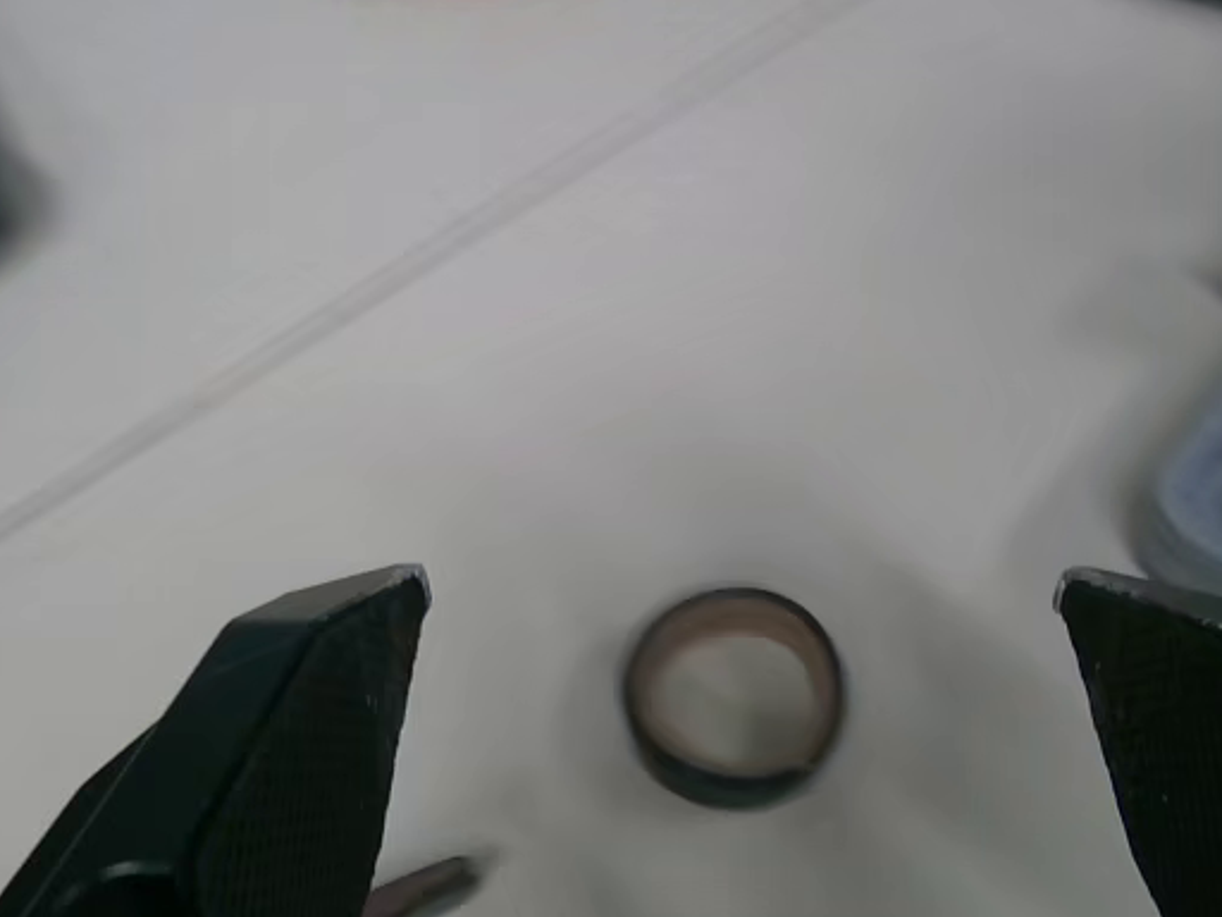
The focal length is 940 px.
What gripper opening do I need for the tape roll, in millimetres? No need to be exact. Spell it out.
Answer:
forty millimetres
